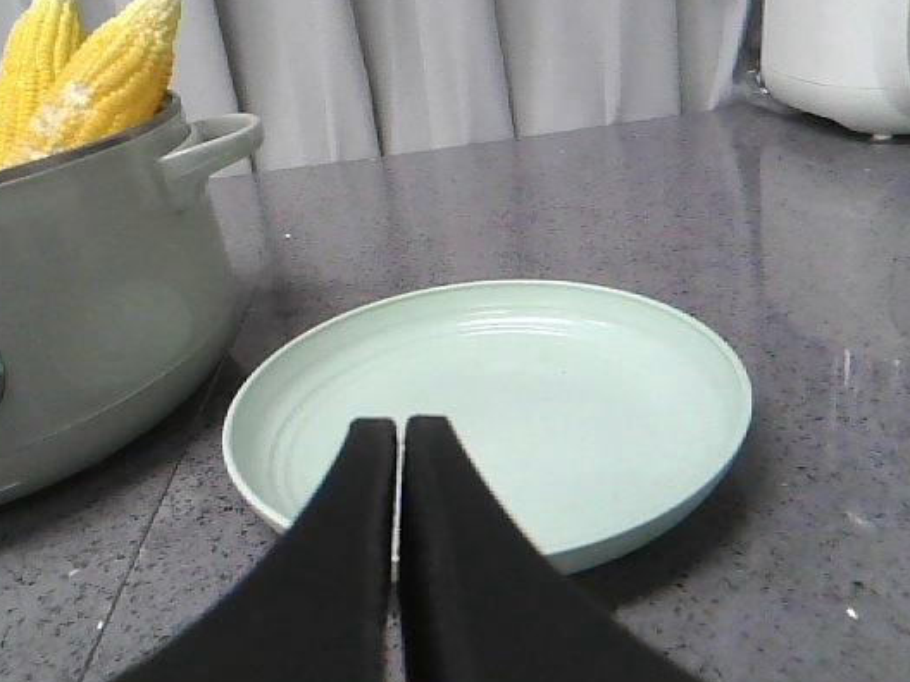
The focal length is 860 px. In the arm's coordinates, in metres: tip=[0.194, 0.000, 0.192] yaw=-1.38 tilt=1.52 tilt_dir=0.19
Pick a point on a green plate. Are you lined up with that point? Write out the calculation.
Green plate: pixel (498, 396)
Spot straight below the gripper: below the picture
Offset right in the picture ≈ 0.032 m
Offset up in the picture ≈ 0.213 m
Picture right, in the arm's axes = (cos(yaw), sin(yaw)) = (cos(-1.38), sin(-1.38)) = (0.190, -0.982)
Picture up, in the arm's axes = (-sin(yaw), cos(yaw)) = (0.982, 0.190)
Move = offset right × picture right + offset up × picture up = 0.032 × (0.190, -0.982) + 0.213 × (0.982, 0.190) = (0.215, 0.009) m
New position = tip + move = (0.194, 0.000) + (0.215, 0.009) = (0.409, 0.009) m
Length of the move = √(0.215² + 0.009²) = 0.215 m
Lined up (within 0.02 m)? 0.215 ≥ 0.02, so no
